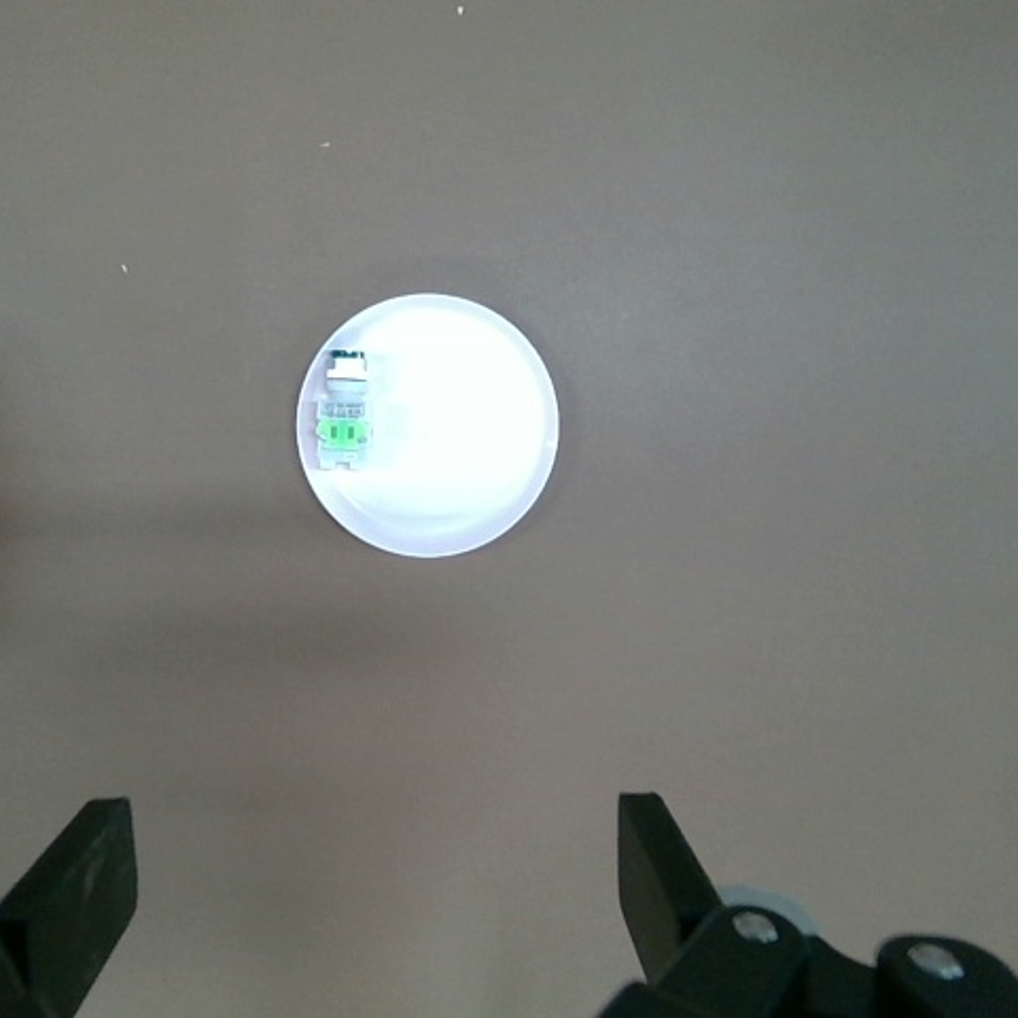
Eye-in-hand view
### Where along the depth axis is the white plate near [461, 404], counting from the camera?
Around 58.9 centimeters.

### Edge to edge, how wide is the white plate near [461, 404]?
Around 18.3 centimeters.

